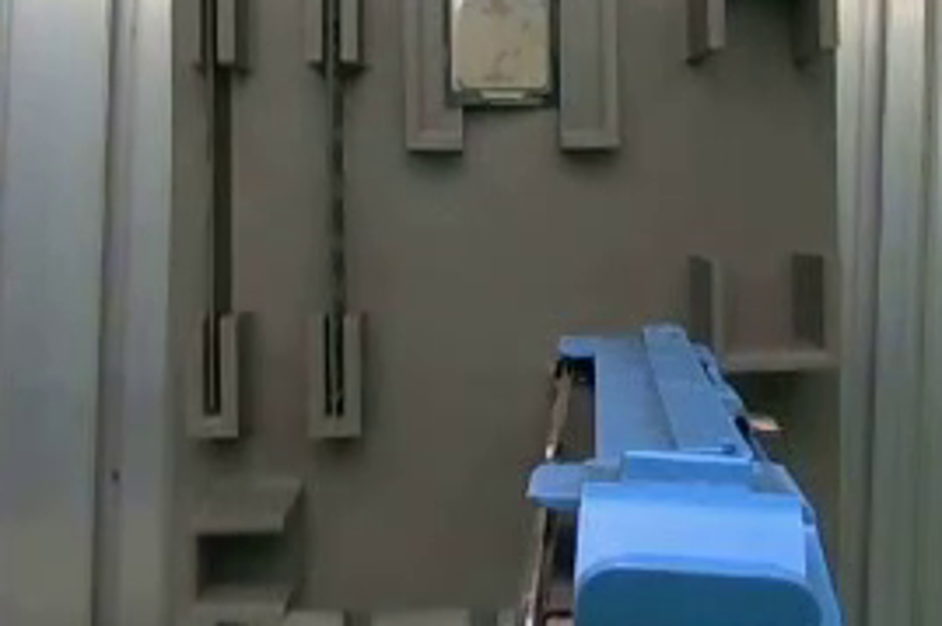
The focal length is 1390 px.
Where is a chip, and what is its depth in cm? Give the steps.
Pixel: (495, 47)
Endpoints: (449, 47), (551, 47)
Apparent size = 551 - 449 = 102 px
Real size: about 3.1 cm
Depth = focal length * real size / apparent size = 1390 * 3.1 / 102 = 42.2 cm
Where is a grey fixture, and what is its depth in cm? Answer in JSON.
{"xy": [502, 316], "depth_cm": 43.1}
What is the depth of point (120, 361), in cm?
43.3
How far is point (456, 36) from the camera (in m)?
0.422
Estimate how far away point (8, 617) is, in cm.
42.9
